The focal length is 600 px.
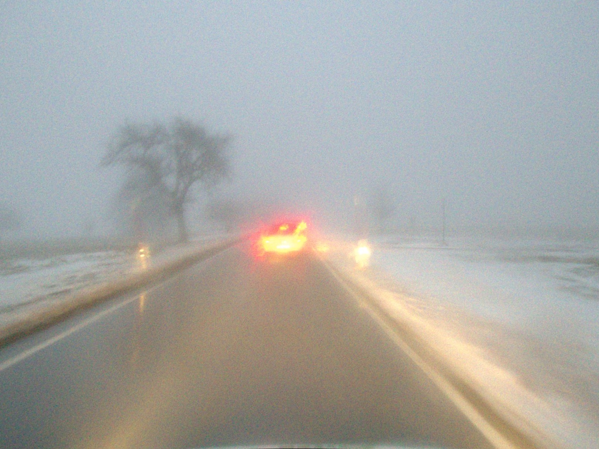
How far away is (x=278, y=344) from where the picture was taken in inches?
301

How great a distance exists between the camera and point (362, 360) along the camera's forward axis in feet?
22.3

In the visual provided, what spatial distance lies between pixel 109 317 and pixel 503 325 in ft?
20.2

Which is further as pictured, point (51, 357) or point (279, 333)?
point (279, 333)

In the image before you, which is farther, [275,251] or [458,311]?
[275,251]

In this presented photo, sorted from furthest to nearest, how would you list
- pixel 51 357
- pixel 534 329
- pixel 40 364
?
pixel 534 329 → pixel 51 357 → pixel 40 364

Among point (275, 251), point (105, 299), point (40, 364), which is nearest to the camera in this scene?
point (40, 364)

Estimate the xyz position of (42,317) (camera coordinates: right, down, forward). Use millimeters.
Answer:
(-3841, 1329, 9009)

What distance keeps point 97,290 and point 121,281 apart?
56.4 inches

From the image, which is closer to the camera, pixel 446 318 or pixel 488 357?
pixel 488 357

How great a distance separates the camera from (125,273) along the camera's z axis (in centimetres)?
1741

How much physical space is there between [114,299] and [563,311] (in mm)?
8480

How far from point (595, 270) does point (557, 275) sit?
1.94m

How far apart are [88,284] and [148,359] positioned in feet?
13.1

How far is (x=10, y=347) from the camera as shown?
7.43 meters

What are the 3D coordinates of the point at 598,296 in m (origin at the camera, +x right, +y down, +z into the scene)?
(6.49, 1.48, 13.19)

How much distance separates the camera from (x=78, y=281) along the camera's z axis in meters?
15.9

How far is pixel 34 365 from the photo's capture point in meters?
6.57

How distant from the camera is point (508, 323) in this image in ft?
31.0

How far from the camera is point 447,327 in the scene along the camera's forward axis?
874cm

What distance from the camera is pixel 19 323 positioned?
8.34 metres

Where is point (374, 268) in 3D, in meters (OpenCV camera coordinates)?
(2.32, 1.29, 18.84)

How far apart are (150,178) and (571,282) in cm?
1191
